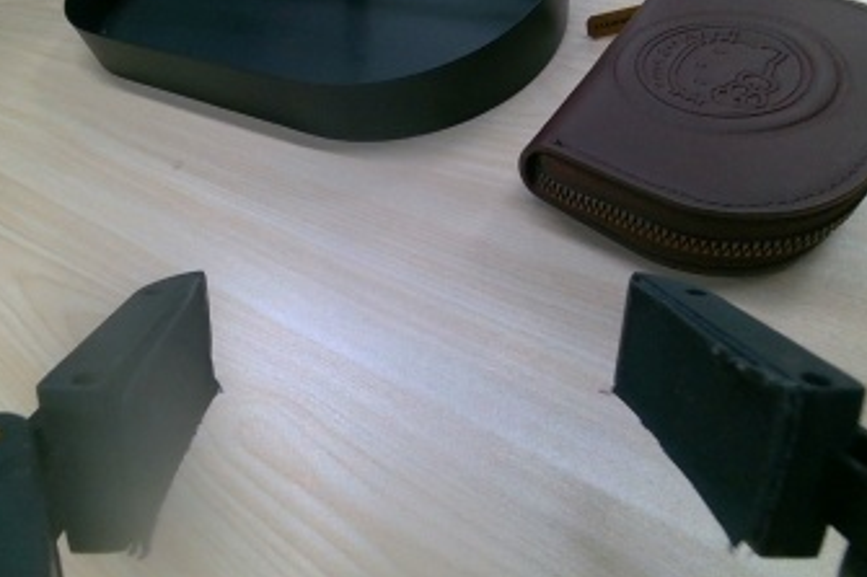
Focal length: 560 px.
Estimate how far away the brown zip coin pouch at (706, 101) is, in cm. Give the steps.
True span: about 8.7 cm
Edges: (608, 47), (866, 190)
Span in pixels = sqrt((866 - 608)^2 + (190 - 47)^2) = 295 px
Depth = focal length * true span / span in pixels = 560 * 8.7 / 295 = 16.5 cm
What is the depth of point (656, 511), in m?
0.13
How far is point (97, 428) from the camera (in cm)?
6.7
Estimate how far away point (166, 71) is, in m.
0.28
